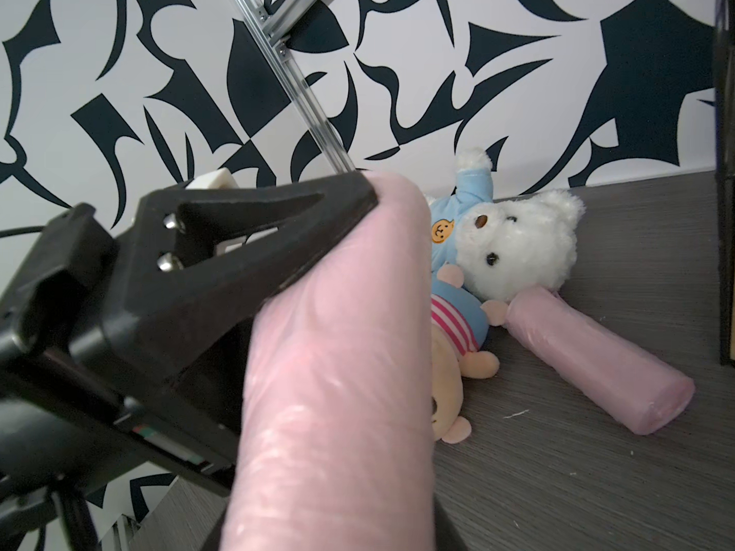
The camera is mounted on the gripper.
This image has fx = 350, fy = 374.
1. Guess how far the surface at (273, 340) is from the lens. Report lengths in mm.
90
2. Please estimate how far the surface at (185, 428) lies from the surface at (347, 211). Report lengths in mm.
77
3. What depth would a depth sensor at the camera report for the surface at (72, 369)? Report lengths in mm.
82
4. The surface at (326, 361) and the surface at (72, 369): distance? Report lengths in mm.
65
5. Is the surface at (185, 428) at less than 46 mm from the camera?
No
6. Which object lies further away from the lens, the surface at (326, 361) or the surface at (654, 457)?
surface at (654, 457)
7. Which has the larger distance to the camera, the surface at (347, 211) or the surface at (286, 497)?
surface at (347, 211)
